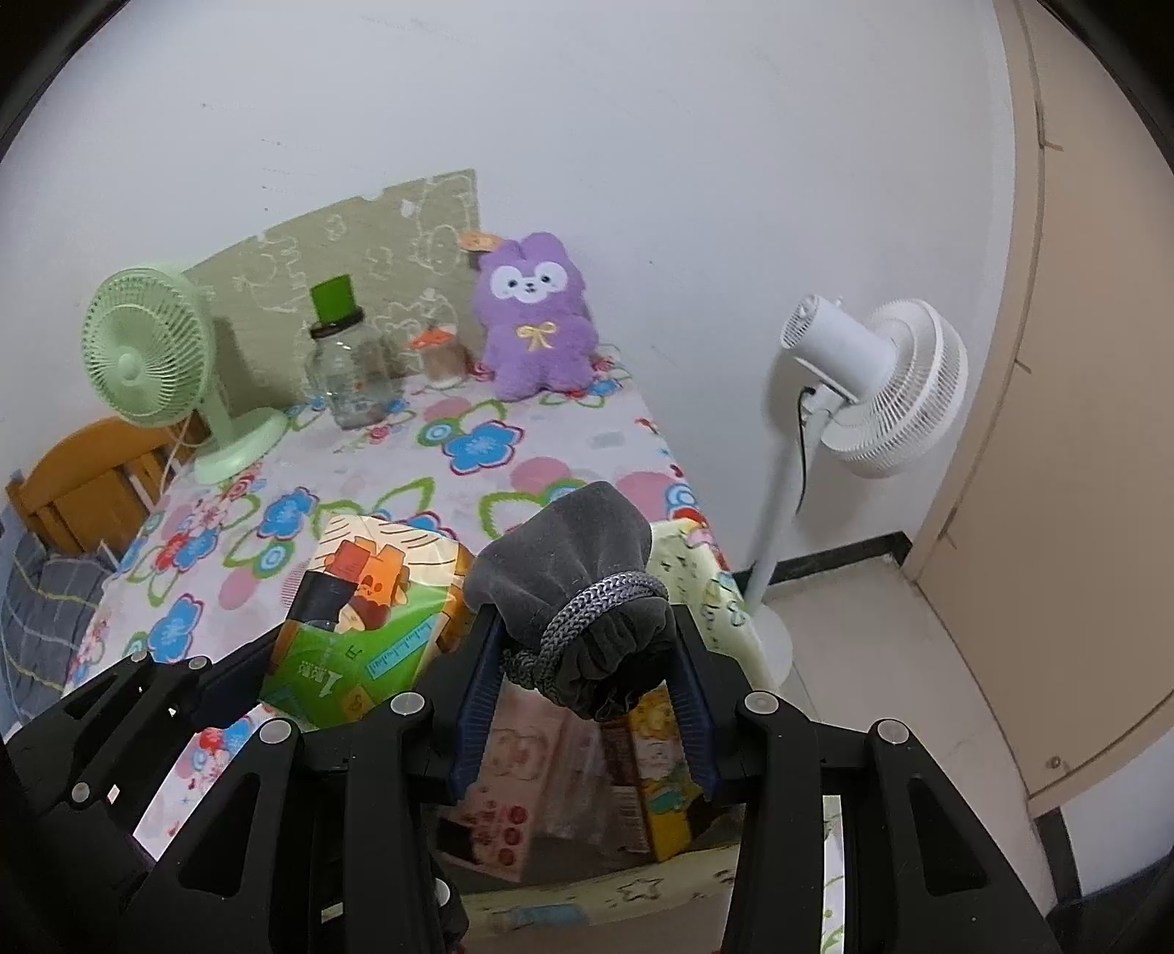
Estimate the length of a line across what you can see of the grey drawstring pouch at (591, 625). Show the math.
True size ≈ 5.6 cm
Endpoints: (532, 517), (634, 704)
Size in pixels = √((634 − 532)² + (704 − 517)²) = 213 px
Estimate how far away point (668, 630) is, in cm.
10.2
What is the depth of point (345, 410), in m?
0.489
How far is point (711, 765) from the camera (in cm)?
6.6
